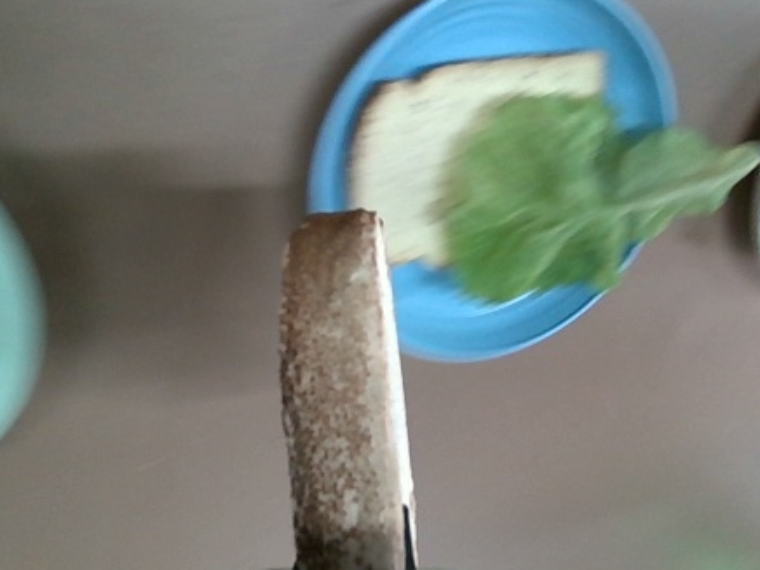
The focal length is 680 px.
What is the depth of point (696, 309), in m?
0.473
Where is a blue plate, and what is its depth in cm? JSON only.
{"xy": [530, 11], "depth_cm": 31.9}
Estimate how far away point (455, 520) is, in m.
0.473
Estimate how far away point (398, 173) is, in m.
0.326
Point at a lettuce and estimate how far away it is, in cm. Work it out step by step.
Position in the image: (549, 189)
Endpoints: (604, 101), (604, 290)
Size in the image = 290 - 101 = 189 px
Physical size ≈ 9.9 cm
Depth = focal length · physical size / size in the image = 680 · 9.9 / 189 = 35.6 cm
